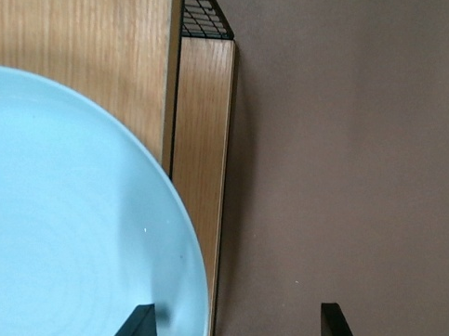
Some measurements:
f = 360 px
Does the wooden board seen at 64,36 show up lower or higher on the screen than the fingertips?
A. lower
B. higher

B. higher

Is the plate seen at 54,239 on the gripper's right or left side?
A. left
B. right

A. left

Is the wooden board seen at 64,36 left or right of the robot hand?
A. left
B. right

A. left

